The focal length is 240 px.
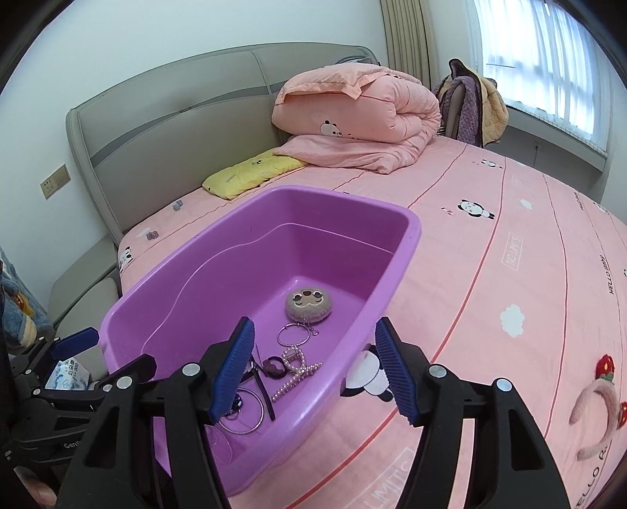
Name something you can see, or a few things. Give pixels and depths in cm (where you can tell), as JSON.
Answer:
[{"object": "pink strawberry headband", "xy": [596, 411]}, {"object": "purple plastic tub", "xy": [396, 270], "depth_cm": 21.1}, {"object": "pearl clip", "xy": [298, 370], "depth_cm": 32.2}, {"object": "round plush charm", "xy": [308, 304], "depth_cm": 38.3}, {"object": "thin bangle", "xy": [245, 413]}]

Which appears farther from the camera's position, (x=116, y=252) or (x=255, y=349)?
(x=116, y=252)

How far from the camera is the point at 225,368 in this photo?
0.277ft

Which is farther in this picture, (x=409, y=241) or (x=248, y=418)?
(x=248, y=418)

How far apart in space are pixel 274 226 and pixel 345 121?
2.135 ft

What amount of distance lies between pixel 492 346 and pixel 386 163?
2.361 ft

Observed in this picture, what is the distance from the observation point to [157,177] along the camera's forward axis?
2.592 feet

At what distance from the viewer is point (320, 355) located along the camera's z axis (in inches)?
13.96

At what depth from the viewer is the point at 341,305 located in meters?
0.421

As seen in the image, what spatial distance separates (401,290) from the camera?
42.9cm

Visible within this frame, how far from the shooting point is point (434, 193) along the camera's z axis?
0.693m

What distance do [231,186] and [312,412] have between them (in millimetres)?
859

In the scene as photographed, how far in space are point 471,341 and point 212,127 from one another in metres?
1.140

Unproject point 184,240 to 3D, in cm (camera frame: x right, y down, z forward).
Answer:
(-39.3, -8.0, 64.8)

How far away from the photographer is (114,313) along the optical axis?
0.210 m

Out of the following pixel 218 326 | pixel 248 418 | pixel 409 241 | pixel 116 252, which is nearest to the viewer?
pixel 409 241

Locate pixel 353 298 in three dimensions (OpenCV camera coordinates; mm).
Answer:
(69, 55, 426)

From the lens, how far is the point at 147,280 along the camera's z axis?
0.816 ft
